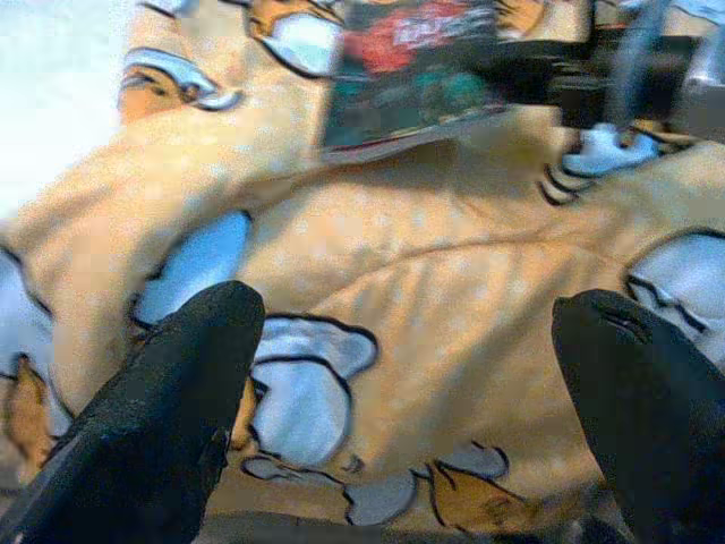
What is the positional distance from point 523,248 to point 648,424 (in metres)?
0.276

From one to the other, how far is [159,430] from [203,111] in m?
0.327

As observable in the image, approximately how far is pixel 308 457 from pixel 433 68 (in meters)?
0.319

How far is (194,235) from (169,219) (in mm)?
28

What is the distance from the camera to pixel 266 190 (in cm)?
32.6

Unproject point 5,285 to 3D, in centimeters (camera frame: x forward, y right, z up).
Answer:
(33.1, -26.2, -0.8)

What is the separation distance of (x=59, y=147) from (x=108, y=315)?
0.711 feet

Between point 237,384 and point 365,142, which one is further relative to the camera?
point 365,142

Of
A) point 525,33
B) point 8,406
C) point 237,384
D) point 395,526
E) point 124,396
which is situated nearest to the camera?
point 124,396

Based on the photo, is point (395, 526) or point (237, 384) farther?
point (395, 526)

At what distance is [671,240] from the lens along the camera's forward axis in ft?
1.102

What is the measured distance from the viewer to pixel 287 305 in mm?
341

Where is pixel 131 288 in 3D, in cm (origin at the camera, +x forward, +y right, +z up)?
(30.1, -15.4, -1.0)

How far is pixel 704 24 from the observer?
1.556 ft

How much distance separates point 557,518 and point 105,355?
0.521m

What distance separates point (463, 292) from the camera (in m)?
0.332

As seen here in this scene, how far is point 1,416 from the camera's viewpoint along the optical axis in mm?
373

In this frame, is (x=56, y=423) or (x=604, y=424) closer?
(x=604, y=424)

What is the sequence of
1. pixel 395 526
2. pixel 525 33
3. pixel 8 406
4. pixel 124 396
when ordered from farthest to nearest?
pixel 395 526 > pixel 525 33 > pixel 8 406 > pixel 124 396

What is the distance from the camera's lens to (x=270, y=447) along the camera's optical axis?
0.370m

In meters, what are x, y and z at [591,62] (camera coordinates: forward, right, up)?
(0.269, 0.132, 0.124)

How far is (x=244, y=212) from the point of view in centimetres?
33.7

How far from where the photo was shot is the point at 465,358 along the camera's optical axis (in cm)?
34.1
